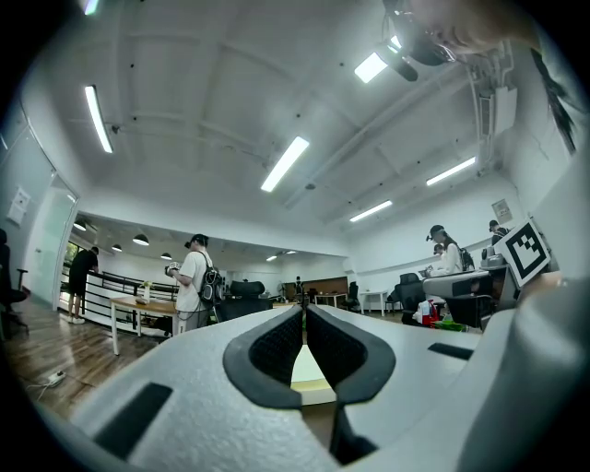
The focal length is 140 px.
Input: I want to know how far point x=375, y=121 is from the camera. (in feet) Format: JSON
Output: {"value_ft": 5.6}
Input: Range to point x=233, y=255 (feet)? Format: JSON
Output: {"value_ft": 15.7}
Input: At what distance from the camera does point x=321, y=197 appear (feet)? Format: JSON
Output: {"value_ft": 12.3}
